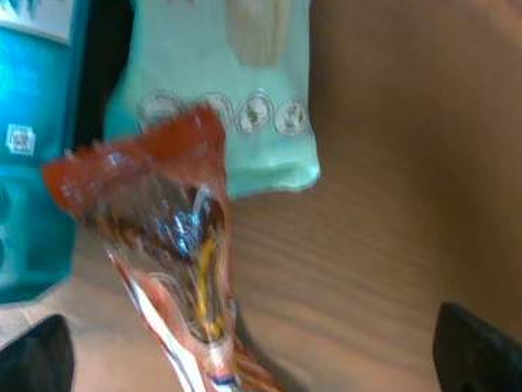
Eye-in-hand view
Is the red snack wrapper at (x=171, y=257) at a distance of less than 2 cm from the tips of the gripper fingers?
No
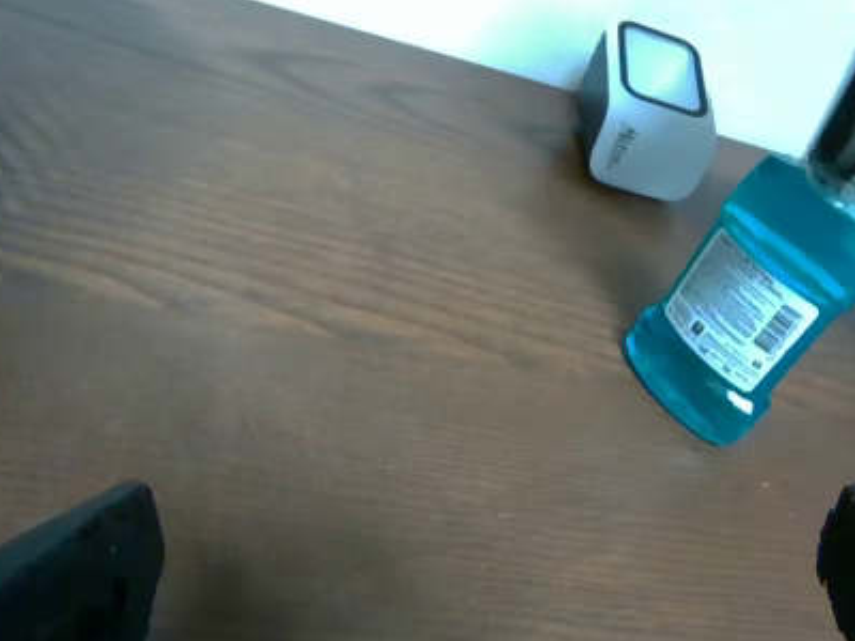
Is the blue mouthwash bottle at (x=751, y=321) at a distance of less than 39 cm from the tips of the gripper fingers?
Yes
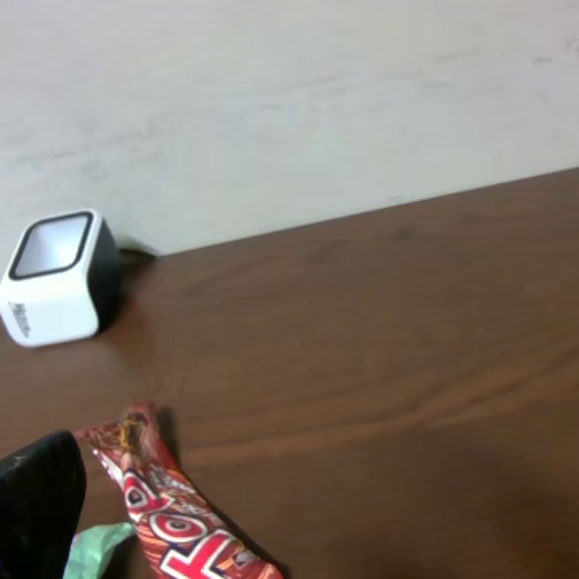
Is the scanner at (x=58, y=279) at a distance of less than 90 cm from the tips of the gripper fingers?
Yes
